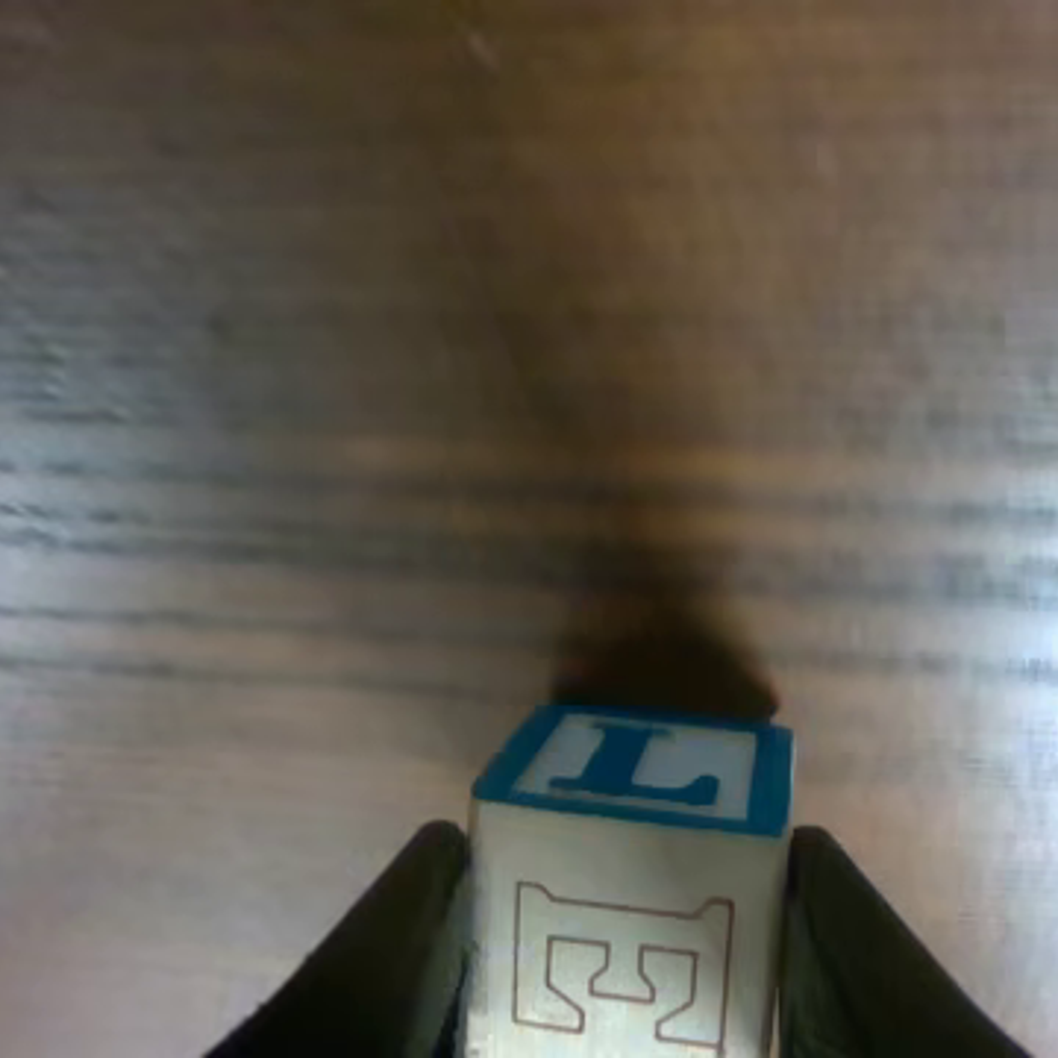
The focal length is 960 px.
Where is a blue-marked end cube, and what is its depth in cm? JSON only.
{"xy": [639, 765], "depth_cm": 9.6}
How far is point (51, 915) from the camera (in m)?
0.158
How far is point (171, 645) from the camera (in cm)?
12.0
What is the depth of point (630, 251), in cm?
8.6
